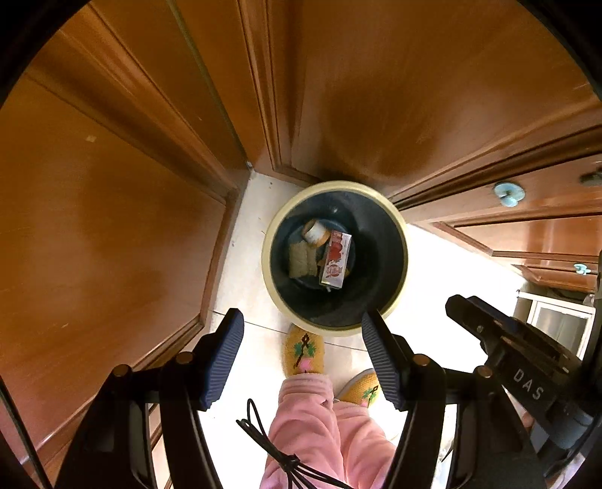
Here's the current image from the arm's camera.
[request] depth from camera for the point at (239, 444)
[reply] Approximately 22.0 inches
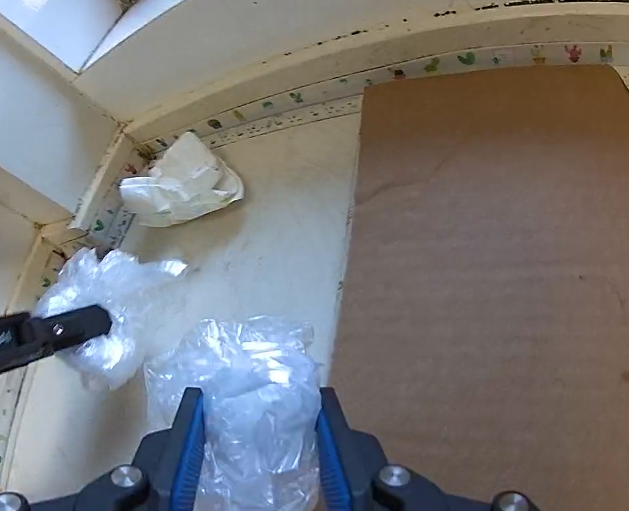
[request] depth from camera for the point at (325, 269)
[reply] Approximately 8.4 inches
